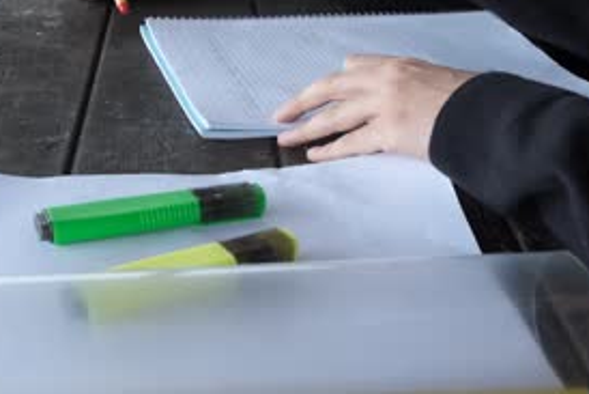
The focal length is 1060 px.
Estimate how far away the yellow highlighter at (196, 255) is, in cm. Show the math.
Endpoints: (116, 266), (297, 252)
Real size ≈ 8.8 cm
Size in pixels = sqrt((297 - 116)^2 + (266 - 252)^2) = 182 px
Depth = focal length * real size / size in pixels = 1060 * 8.8 / 182 = 51.3 cm
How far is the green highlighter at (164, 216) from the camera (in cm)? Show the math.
Endpoints: (37, 229), (266, 197)
Real size ≈ 12.2 cm
Size in pixels = sqrt((266 - 37)^2 + (229 - 197)^2) = 231 px
Depth = focal length * real size / size in pixels = 1060 * 12.2 / 231 = 56.0 cm
